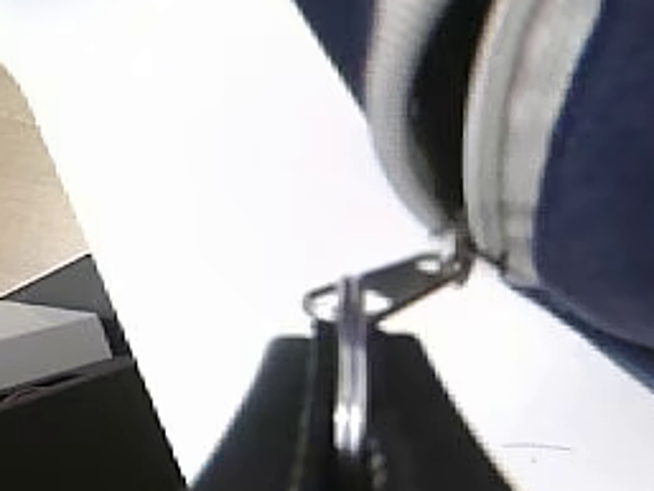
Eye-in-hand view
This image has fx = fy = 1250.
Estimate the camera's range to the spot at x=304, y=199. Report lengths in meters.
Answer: 0.301
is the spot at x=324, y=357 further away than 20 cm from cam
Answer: no
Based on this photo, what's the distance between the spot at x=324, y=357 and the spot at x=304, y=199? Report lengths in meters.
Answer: 0.192
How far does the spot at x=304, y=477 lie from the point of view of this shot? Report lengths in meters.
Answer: 0.091
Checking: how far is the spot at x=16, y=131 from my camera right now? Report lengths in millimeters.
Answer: 1207
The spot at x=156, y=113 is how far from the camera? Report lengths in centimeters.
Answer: 31.5
